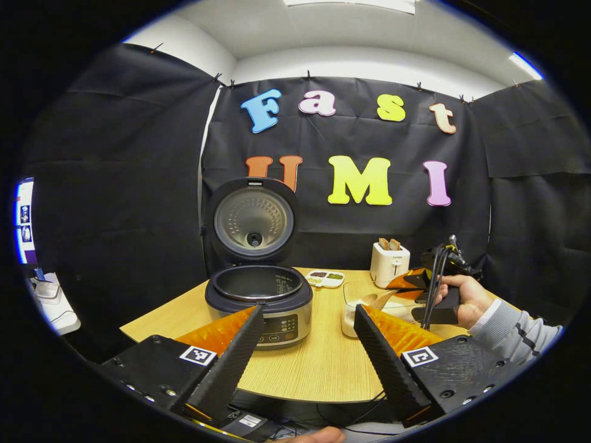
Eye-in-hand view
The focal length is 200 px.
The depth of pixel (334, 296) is 588 millimeters.
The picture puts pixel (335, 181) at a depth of 943 millimeters.
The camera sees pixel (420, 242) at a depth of 873 millimeters.
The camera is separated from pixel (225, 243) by 464 millimeters.
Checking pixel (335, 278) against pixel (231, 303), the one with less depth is pixel (231, 303).
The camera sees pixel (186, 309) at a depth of 439 millimeters.
